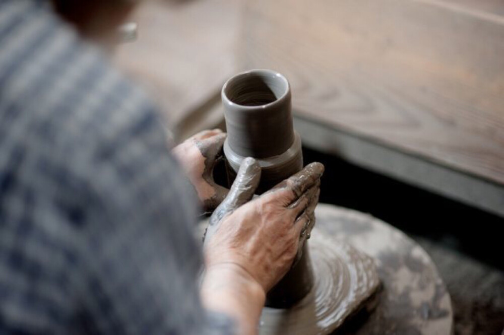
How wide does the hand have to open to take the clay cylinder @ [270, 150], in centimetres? 9.0cm
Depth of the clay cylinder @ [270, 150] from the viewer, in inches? 47.0in
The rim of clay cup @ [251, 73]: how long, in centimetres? 8.3cm
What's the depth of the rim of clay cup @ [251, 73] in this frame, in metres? 1.203m
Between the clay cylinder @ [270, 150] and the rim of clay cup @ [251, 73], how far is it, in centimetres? 9.7cm
